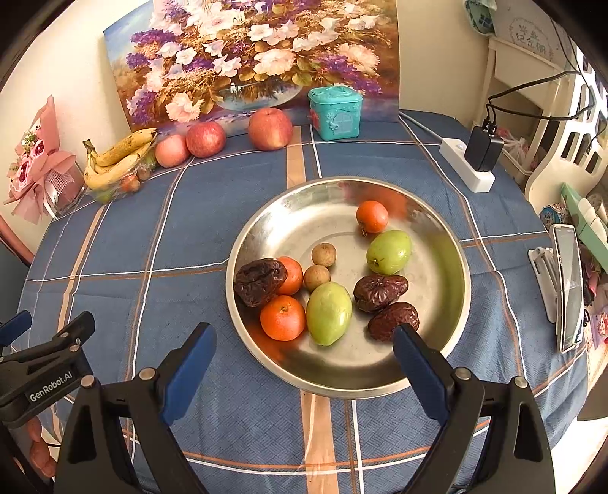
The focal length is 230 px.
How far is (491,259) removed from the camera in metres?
0.220

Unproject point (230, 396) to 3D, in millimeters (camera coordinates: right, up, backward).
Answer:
(-66, -123, -179)

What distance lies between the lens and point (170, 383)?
6.1cm

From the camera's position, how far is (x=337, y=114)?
32.4 centimetres

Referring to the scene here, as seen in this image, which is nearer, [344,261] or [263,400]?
[263,400]

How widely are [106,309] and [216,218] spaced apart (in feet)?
0.696

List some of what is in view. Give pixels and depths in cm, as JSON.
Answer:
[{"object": "round metal plate", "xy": [445, 243], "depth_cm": 21.3}]

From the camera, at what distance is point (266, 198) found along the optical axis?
294 mm

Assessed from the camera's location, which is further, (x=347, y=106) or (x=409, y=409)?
(x=347, y=106)

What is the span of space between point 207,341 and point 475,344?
0.754 ft

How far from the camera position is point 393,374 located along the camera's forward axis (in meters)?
0.161

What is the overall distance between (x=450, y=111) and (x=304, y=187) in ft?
1.666

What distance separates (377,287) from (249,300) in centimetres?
10.8

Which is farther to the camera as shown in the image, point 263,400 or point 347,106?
point 347,106

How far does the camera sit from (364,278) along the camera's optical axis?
203 mm

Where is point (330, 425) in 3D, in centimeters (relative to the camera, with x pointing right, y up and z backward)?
(2.3, -13.8, -16.0)

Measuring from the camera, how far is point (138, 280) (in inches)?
10.09

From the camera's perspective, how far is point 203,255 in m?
0.265
